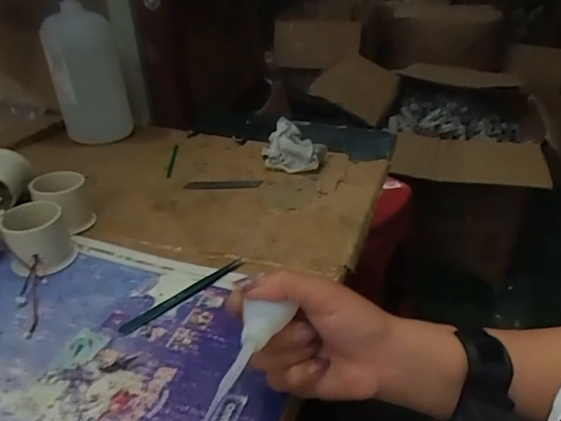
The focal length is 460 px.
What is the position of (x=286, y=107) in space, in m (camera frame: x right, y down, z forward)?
(0.016, -0.276, 1.239)

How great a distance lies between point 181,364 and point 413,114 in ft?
5.31

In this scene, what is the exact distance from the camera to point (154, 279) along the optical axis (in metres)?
0.44

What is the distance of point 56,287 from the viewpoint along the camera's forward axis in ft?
1.40

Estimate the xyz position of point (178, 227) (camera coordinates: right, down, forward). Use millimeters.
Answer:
(-111, 18, 511)

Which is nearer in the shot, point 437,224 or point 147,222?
point 147,222

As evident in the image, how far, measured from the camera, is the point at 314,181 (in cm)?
61.1

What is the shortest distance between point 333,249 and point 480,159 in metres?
0.92

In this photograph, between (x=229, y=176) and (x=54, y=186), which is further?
(x=229, y=176)

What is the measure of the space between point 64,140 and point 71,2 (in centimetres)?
18.9

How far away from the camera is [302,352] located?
29.6cm

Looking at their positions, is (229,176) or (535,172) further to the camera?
(535,172)

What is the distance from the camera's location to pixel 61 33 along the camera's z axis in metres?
0.66

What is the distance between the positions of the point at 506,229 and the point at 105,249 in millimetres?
1402

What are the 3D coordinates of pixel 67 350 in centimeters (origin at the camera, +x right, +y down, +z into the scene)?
(-16.4, 10.9, 36.6)

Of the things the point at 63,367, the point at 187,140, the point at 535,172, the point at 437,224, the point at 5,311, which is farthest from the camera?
the point at 437,224

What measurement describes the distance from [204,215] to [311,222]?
12.4cm

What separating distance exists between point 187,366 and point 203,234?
171 millimetres

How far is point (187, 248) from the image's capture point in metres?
0.47

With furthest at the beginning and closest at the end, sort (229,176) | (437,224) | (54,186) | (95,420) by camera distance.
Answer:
(437,224) > (229,176) > (54,186) > (95,420)

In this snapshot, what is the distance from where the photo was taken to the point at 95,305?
40.6 centimetres

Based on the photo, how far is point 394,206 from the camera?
1060 mm

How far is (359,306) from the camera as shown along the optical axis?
28.7 cm
